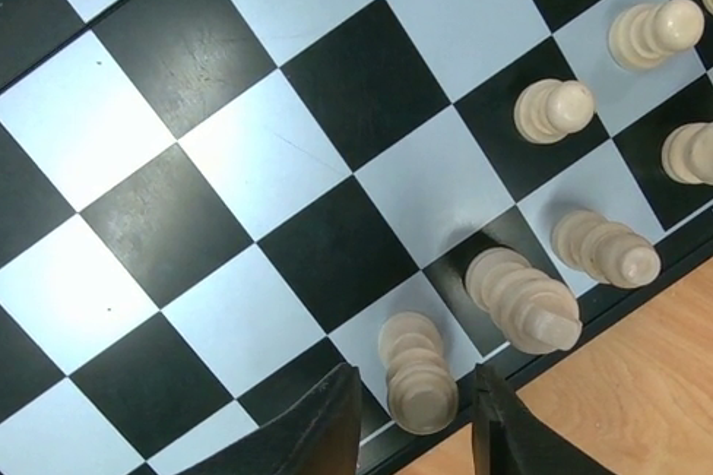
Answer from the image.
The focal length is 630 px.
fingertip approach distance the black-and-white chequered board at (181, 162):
47 mm
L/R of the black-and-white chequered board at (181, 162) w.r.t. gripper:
Left
